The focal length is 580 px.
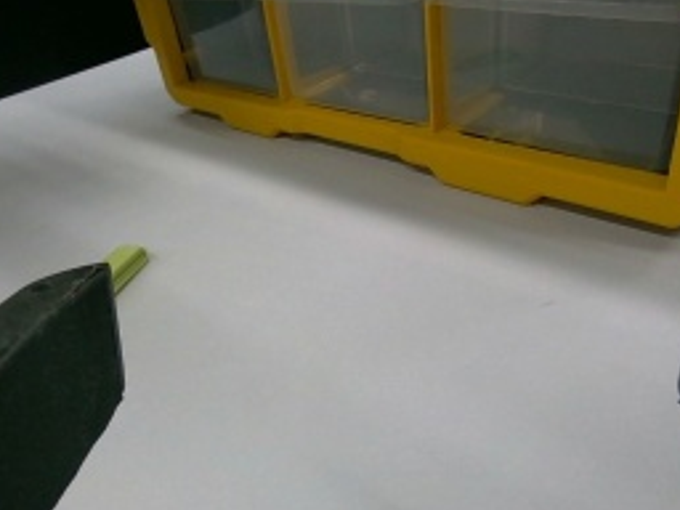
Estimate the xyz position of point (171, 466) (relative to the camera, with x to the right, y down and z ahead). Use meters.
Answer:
(-0.054, 0.067, 0.186)

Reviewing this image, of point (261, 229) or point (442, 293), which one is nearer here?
point (442, 293)

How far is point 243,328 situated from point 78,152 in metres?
0.28

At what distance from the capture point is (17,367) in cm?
6.8

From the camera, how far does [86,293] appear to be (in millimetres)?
83

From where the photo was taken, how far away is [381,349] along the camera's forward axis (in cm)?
21.4

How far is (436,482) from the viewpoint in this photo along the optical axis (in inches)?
6.54

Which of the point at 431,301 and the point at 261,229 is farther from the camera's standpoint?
the point at 261,229

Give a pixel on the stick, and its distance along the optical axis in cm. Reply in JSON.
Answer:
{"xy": [126, 266], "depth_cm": 27.5}

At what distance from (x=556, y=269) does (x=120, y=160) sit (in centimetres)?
30.8

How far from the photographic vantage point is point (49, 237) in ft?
1.07

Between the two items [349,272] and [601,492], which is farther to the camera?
[349,272]

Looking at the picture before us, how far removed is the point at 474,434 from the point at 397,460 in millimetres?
25

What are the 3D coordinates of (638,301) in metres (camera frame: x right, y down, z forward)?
(0.112, 0.017, 0.214)

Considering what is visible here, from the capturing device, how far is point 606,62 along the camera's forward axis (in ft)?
0.77

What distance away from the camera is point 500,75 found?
10.76 inches

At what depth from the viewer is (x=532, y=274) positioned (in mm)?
236

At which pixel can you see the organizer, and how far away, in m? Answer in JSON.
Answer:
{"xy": [450, 57], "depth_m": 0.285}

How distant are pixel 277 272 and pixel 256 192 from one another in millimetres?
85
